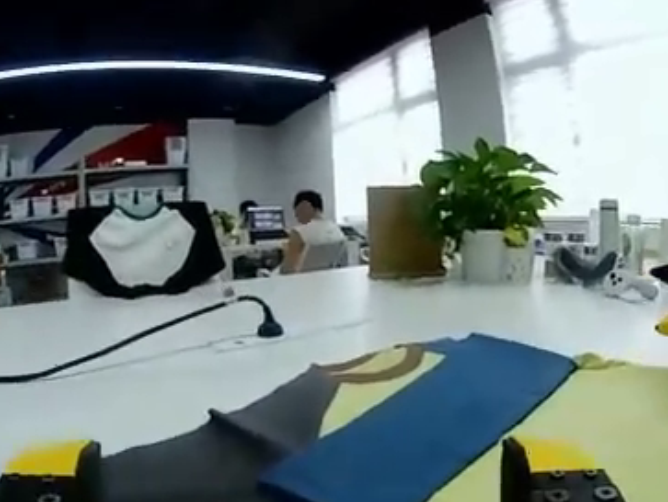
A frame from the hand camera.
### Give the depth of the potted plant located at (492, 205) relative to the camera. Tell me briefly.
The range from the camera to the potted plant located at (492, 205) is 90.8 centimetres.

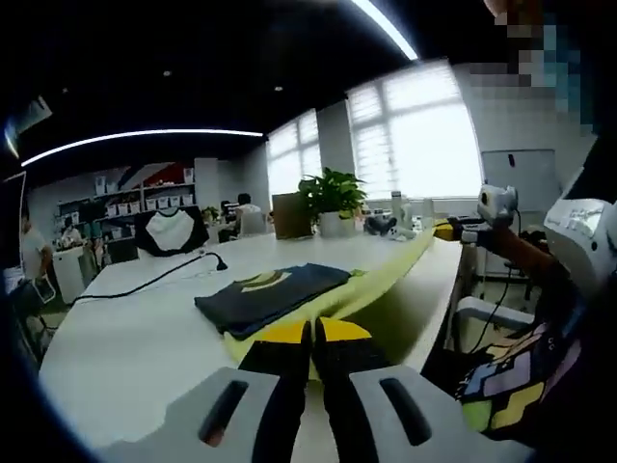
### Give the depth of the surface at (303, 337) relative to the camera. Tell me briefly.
The range from the camera to the surface at (303, 337) is 9.1 centimetres.

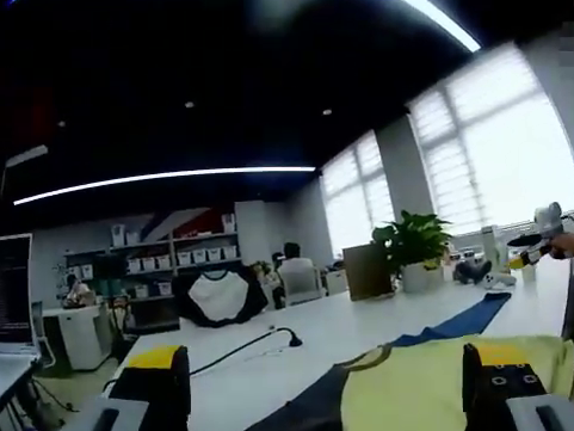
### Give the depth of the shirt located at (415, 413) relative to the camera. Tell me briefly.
The range from the camera to the shirt located at (415, 413) is 21.1 centimetres.

